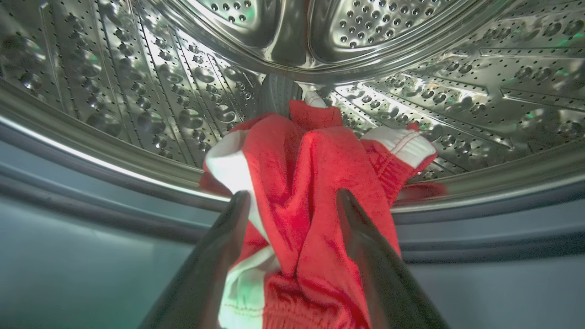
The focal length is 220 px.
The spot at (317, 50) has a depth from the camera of 12.6 inches.
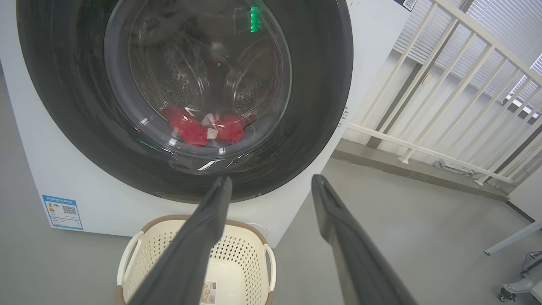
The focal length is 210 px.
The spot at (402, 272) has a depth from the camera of 32.5 inches.
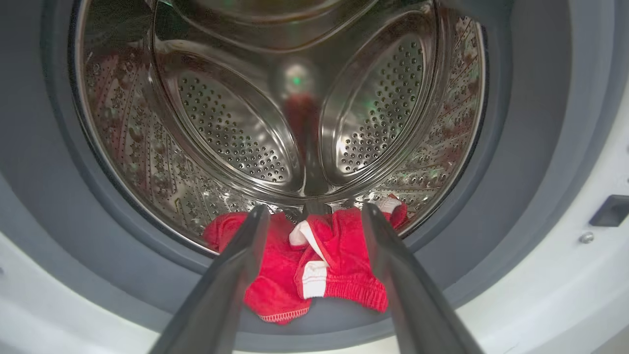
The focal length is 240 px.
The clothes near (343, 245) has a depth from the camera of 8.1 inches.
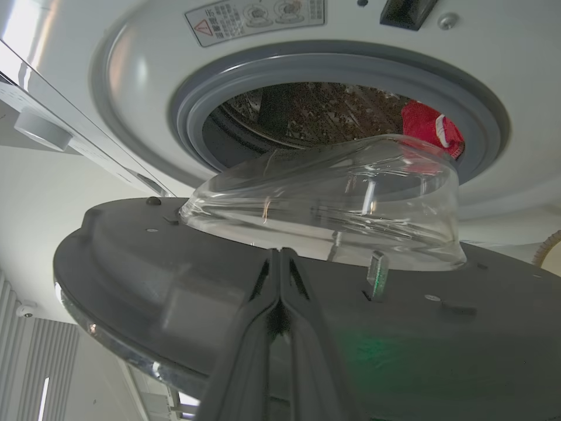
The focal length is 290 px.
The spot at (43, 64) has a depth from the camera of 7.6 inches.
